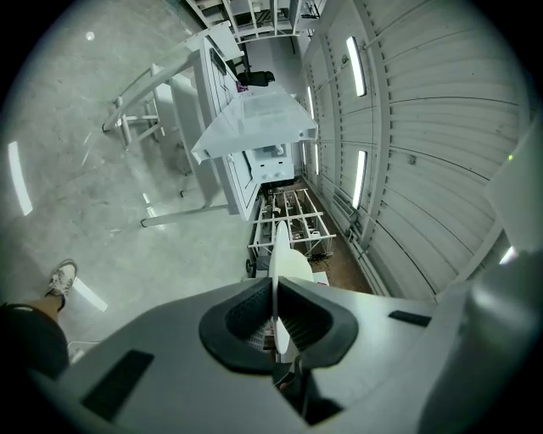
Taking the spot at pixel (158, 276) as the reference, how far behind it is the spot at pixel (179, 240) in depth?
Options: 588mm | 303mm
303mm
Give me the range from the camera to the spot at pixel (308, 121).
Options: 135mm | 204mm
204mm
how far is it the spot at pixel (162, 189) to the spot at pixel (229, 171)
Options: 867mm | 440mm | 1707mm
867mm
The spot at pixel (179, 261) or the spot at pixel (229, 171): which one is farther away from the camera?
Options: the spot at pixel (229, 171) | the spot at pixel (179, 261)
the spot at pixel (179, 261)
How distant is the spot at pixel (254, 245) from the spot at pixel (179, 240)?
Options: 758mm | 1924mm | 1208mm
1924mm
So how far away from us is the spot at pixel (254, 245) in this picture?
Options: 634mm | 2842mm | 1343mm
2842mm
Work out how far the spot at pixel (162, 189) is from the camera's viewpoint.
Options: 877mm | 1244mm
877mm
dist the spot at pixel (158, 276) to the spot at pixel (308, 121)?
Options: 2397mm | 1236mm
1236mm
